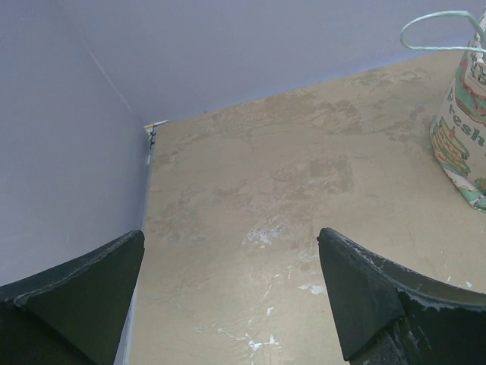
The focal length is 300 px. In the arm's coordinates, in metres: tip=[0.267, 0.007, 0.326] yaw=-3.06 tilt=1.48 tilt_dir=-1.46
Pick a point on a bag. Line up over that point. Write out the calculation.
Bag: pixel (458, 131)
Going straight down, the gripper lands at: (297, 341)
Gap right in the picture ≈ 0.242 m
Gap up in the picture ≈ 0.210 m
Picture right, in the arm's axes = (cos(yaw), sin(yaw)) = (cos(-3.06), sin(-3.06)) = (-0.997, -0.082)
Picture up, in the arm's axes = (-sin(yaw), cos(yaw)) = (0.082, -0.997)
Move = gap right × picture right + gap up × picture up = 0.242 × (-0.997, -0.082) + 0.210 × (0.082, -0.997) = (-0.224, -0.229) m
Target = tip + move = (0.267, 0.007) + (-0.224, -0.229) = (0.043, -0.222) m
Length of the move = √((-0.224)² + (-0.229)²) = 0.320 m
Lined up before the move (within 0.02 m)? 0.320 ≥ 0.02, so no
